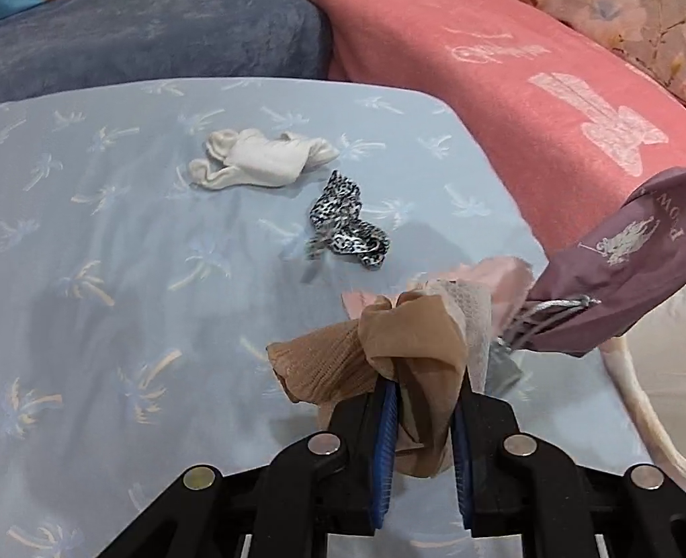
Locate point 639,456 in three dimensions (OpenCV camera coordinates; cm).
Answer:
(22.2, 14.5, 23.9)

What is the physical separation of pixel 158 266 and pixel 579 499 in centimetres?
28.6

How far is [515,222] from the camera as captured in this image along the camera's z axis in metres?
0.376

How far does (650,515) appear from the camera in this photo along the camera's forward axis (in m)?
0.047

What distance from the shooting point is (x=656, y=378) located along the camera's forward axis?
1.393 feet

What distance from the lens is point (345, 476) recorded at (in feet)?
0.243

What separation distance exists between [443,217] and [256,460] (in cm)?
25.5

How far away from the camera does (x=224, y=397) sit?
0.772 ft

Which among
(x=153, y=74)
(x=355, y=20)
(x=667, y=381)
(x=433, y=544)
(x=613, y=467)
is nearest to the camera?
(x=433, y=544)

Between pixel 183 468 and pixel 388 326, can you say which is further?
pixel 183 468

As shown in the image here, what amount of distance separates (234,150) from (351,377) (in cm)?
26.0

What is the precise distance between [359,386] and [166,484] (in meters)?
0.159

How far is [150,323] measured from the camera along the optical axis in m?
0.253

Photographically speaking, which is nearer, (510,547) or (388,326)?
(388,326)

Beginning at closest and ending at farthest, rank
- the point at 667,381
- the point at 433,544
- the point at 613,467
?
the point at 433,544 → the point at 613,467 → the point at 667,381

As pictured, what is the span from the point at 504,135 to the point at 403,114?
5.67 inches

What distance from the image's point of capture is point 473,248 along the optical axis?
0.343 meters

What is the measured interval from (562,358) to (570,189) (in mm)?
263

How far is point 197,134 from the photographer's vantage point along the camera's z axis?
1.197ft

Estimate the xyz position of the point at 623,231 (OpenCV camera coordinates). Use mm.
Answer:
(113, -19, 139)

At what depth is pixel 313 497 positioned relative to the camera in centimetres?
6.7

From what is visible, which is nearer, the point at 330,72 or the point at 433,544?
the point at 433,544

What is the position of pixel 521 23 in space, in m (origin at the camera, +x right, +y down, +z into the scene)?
(0.354, -0.546, 0.693)
